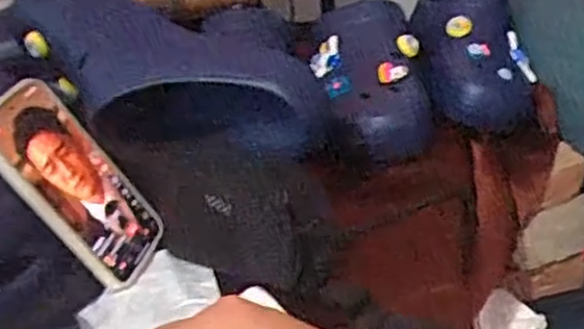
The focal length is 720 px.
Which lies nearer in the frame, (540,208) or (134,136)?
(134,136)

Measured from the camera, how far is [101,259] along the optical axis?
1.795 ft

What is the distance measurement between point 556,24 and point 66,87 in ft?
1.559

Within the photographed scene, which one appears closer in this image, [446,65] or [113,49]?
[113,49]

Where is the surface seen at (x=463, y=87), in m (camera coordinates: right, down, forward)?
(0.167, -0.074, 0.699)

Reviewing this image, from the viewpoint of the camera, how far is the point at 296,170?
2.039 ft

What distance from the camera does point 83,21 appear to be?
23.72 inches

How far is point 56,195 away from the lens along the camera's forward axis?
531 mm

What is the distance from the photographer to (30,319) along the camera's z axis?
1.703 ft

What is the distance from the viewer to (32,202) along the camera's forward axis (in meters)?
0.521

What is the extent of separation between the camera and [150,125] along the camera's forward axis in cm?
58.1

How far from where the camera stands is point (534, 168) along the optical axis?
68.5cm

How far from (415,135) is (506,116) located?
4.09 inches

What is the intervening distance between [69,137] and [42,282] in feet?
0.369

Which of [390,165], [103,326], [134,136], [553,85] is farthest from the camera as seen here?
[553,85]

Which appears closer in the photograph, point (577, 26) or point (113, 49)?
point (113, 49)

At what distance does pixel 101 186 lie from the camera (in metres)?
0.573

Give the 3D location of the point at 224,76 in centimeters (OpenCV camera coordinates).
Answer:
(-5.2, -6.8, 55.3)

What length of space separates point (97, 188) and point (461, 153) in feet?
1.097

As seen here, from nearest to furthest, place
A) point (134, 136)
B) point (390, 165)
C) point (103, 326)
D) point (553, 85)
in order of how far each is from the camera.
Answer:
point (103, 326)
point (134, 136)
point (390, 165)
point (553, 85)

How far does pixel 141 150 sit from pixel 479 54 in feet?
1.159

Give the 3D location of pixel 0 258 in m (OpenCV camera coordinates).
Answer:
(-0.209, 0.068, 0.522)

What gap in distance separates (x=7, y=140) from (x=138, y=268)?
0.141 m
